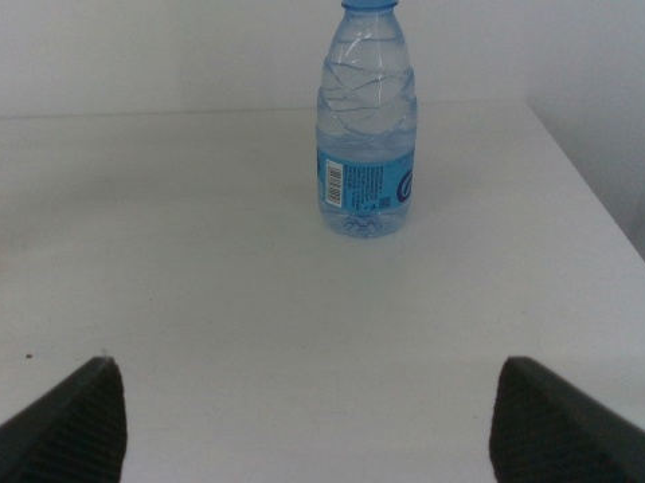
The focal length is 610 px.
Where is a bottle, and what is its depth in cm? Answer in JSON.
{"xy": [367, 101], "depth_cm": 36.4}
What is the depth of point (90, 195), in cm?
49.0
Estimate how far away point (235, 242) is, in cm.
43.1
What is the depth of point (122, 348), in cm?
34.9
